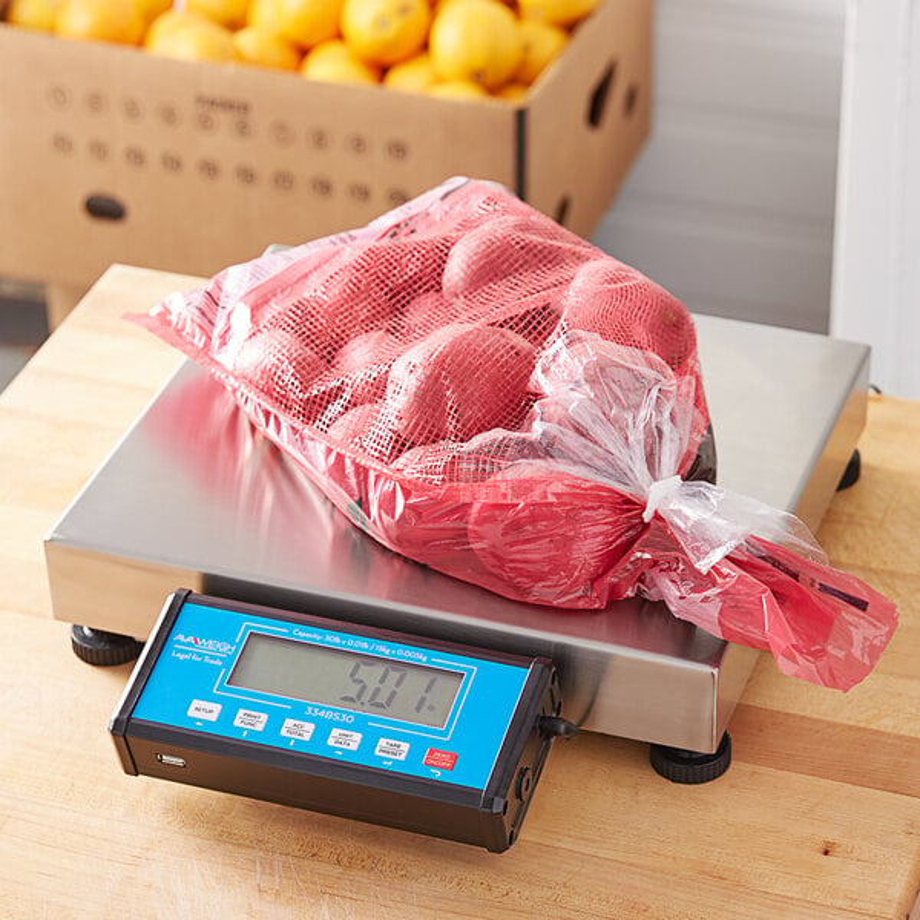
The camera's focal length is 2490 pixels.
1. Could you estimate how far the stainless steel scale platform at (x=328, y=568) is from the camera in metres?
1.27 meters.
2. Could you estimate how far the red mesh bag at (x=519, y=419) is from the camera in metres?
1.25 meters.
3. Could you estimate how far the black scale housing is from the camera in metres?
1.17 meters.
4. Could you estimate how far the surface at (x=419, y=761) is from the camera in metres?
1.18 meters.
